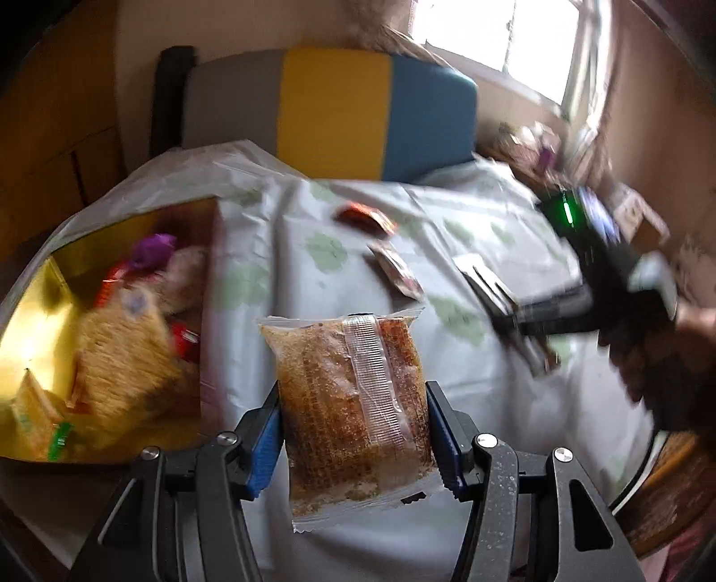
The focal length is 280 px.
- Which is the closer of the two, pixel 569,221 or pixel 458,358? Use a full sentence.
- Between pixel 458,358 and pixel 569,221, the nearer to the camera turns out to be pixel 569,221.
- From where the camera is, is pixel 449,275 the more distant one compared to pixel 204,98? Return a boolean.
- false
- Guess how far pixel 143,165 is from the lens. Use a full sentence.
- From the viewpoint of this photo, pixel 143,165 is 0.560 meters away.
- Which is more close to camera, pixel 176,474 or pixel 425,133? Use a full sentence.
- In this photo, of pixel 176,474 and pixel 425,133, the one closer to the camera is pixel 176,474.
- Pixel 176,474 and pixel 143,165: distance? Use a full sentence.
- The distance from pixel 176,474 to pixel 143,165 is 0.924 meters.
